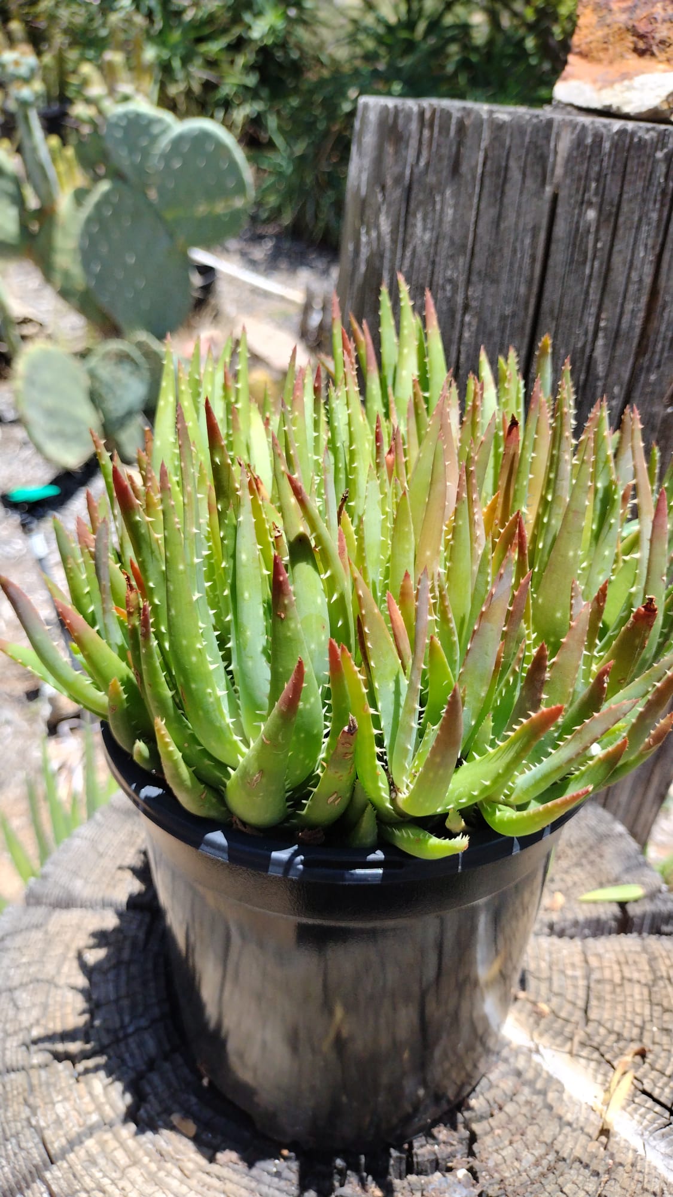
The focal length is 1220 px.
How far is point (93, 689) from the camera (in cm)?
52.3
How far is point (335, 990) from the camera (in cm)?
53.5
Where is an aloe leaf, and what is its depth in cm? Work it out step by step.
Position in the image: (193, 646)
Endpoints: (162, 467), (222, 761)
Size in the image = √((222 − 162)² + (761 − 467)²) = 300 px
Actual size ≈ 11.5 cm
Depth = focal length × actual size / size in the image = 1220 × 11.5 / 300 = 46.8 cm
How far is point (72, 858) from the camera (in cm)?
73.9
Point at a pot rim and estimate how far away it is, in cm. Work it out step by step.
Position in the image: (295, 851)
Endpoints: (115, 779), (557, 829)
Size in the image = √((557 − 115)² + (829 − 779)²) = 445 px
Actual size ≈ 17.6 cm
Depth = focal length × actual size / size in the image = 1220 × 17.6 / 445 = 48.3 cm
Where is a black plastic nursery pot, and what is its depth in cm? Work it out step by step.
Position in the image: (337, 965)
Endpoints: (161, 904), (502, 1022)
Size in the image = √((502 − 161)² + (1022 − 904)²) = 361 px
Actual size ≈ 16.3 cm
Depth = focal length × actual size / size in the image = 1220 × 16.3 / 361 = 55.1 cm
